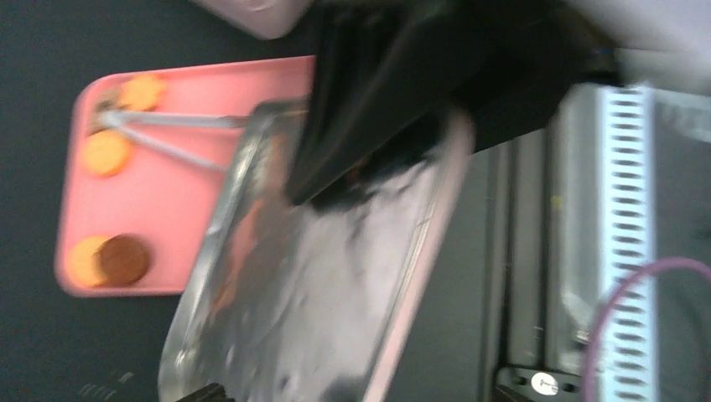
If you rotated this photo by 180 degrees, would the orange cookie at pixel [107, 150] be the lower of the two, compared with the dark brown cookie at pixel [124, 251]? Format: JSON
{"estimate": "yes"}

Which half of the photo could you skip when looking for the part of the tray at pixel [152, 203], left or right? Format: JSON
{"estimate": "right"}

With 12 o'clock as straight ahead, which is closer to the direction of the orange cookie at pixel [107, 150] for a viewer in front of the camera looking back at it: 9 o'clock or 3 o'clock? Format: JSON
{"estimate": "3 o'clock"}

